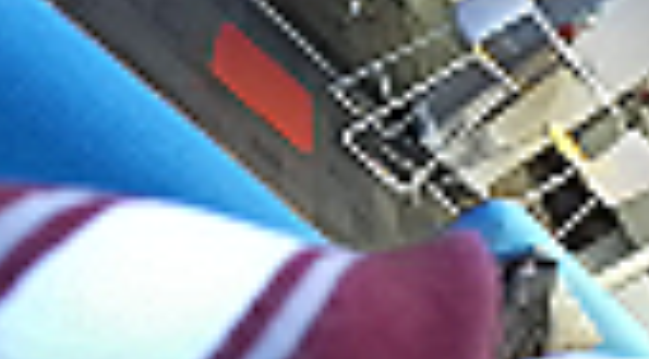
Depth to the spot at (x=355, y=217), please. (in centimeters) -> 275.9cm
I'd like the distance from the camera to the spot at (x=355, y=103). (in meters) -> 3.614m
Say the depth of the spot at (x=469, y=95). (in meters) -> 3.515m
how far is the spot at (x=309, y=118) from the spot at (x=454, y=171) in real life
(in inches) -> 34.7in
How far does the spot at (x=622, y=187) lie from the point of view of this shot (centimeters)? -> 305.0cm
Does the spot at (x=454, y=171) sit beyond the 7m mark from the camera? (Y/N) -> N
